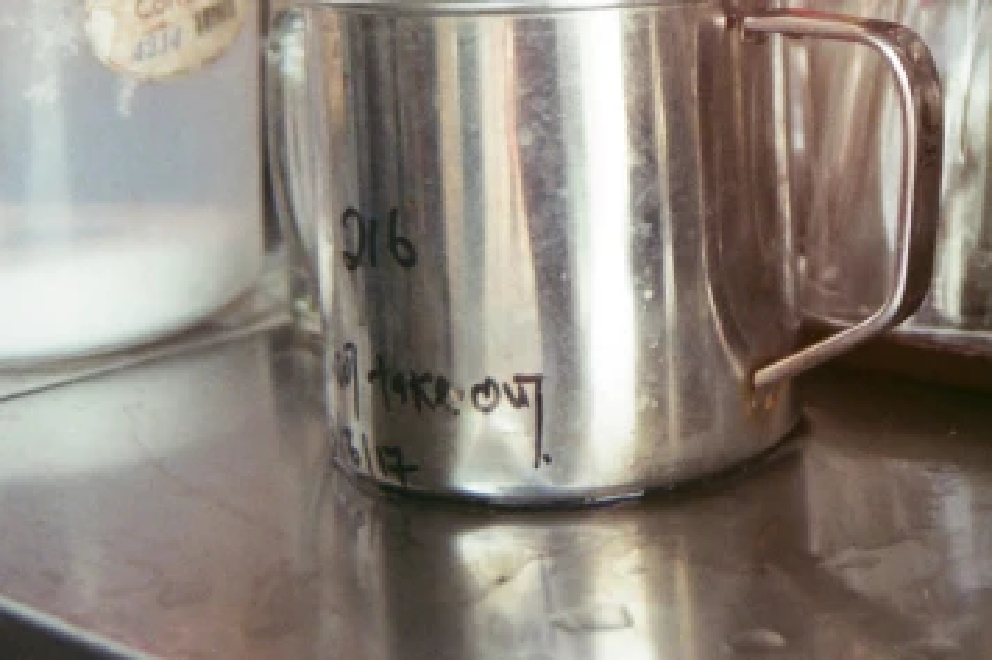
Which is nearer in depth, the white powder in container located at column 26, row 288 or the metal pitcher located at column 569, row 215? The metal pitcher.
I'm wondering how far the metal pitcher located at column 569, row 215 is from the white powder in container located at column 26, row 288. 0.224 meters.
